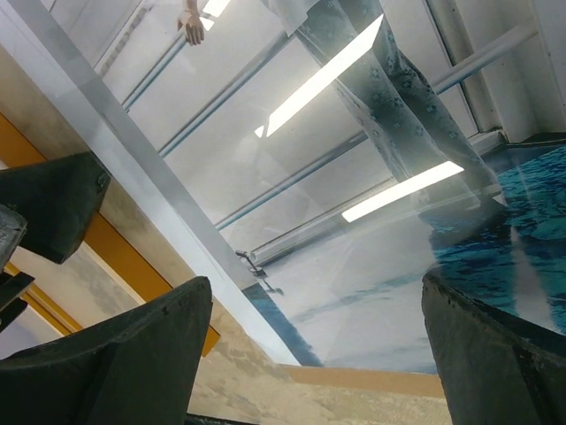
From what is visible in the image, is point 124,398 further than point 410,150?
No

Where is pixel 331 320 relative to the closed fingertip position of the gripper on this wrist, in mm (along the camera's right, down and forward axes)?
(12, 27, 49)

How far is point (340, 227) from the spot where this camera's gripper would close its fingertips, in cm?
2.5

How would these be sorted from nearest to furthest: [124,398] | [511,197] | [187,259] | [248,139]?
[124,398] < [511,197] < [248,139] < [187,259]

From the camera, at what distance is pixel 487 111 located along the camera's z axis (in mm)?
96

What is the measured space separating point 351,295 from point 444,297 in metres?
0.06

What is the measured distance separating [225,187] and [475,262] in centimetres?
10.8

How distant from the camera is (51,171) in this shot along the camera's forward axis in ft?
0.72

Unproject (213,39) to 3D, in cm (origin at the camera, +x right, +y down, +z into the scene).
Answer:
(-2.3, -5.8, 13.1)

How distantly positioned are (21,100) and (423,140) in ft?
0.75

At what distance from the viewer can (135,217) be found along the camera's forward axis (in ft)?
0.81

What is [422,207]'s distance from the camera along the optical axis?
12.5cm

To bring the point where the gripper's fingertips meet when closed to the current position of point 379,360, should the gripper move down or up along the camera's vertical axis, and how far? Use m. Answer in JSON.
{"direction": "down", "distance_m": 0.049}

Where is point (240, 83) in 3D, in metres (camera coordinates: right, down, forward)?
(-0.015, -0.045, 0.136)

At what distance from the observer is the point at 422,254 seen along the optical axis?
0.451ft

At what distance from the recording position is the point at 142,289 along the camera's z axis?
274mm

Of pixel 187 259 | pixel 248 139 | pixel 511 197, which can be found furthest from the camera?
pixel 187 259

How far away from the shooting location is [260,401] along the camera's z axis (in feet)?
1.12

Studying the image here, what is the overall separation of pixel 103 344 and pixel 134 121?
0.12 metres

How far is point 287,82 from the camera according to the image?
0.13 meters

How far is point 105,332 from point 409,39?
0.339 ft

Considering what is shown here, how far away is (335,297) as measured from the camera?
0.597ft

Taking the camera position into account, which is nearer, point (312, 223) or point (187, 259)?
point (312, 223)

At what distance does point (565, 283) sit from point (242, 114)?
4.87 inches

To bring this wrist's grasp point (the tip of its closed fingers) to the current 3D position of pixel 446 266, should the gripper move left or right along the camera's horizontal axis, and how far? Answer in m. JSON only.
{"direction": "right", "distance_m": 0.047}

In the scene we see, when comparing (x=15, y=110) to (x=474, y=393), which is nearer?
(x=474, y=393)

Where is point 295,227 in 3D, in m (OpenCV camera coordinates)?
(0.006, 0.007, 0.167)
